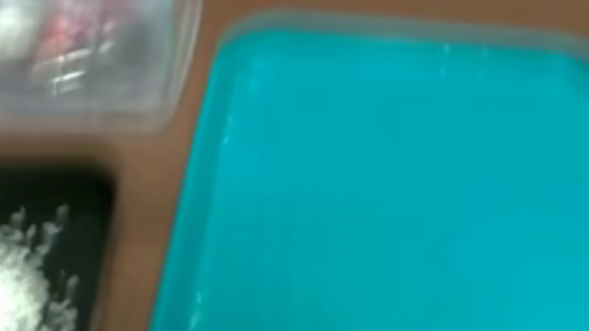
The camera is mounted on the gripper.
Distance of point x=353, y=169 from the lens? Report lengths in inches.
Approximately 15.9 inches.
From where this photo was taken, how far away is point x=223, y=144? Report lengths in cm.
It's roughly 41.4 centimeters from the lens.
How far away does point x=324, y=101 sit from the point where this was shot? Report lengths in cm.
Close to 44.4 centimeters.
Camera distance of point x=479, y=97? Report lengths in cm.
Somewhere near 45.3 centimeters.
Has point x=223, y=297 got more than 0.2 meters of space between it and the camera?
Yes
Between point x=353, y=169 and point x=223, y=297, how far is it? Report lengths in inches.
Roughly 4.7 inches in a straight line.
